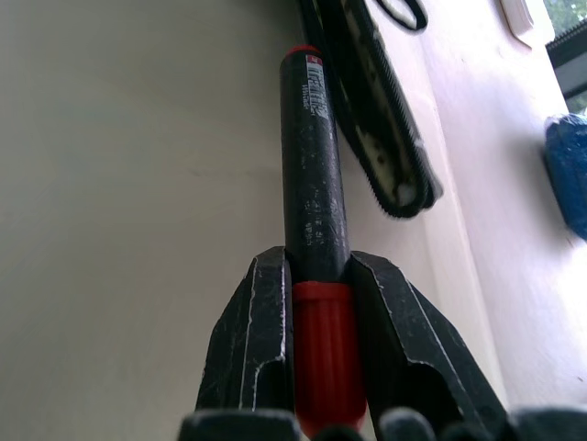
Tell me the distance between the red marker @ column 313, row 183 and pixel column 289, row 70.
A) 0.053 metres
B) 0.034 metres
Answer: A
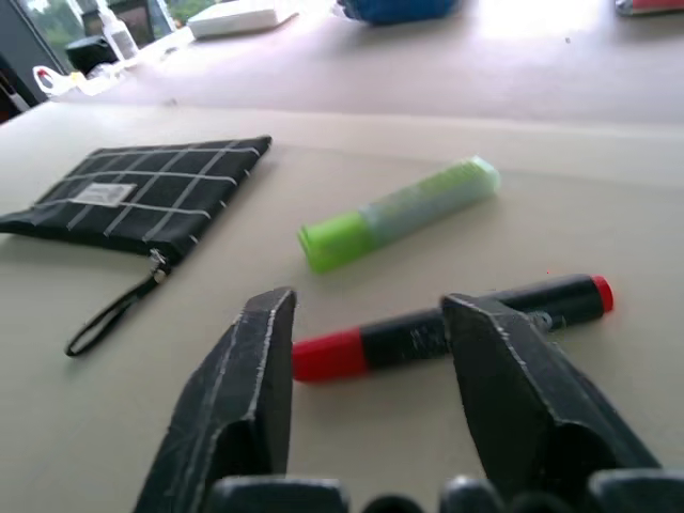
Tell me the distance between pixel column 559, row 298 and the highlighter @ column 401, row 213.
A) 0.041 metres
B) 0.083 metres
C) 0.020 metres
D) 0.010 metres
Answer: B
